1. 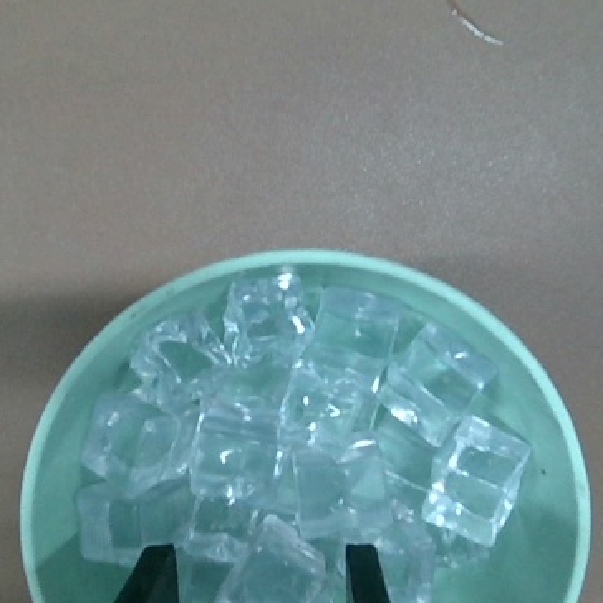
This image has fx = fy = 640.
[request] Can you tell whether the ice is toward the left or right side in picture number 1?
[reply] right
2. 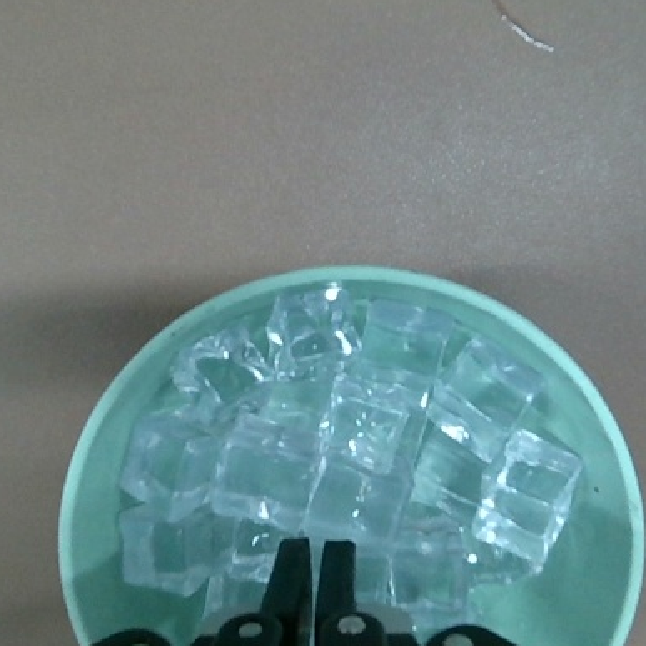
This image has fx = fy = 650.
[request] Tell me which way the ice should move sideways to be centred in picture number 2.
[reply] left
